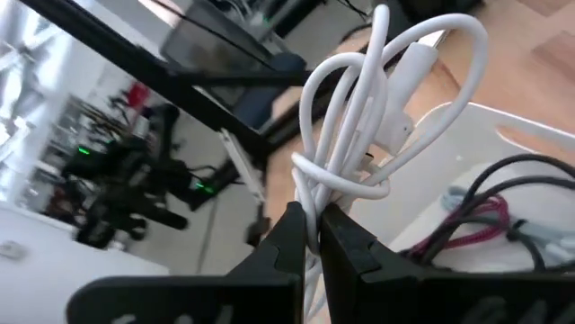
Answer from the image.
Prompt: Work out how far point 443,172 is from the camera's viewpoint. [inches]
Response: Close to 10.7 in.

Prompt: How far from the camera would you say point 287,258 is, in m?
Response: I'd estimate 0.064 m.

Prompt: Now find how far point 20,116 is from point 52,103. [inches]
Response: Around 12.0 in.

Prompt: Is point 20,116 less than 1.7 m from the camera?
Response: nope

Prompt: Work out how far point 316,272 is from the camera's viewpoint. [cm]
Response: It's roughly 10.3 cm from the lens.

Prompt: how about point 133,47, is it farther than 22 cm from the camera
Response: yep

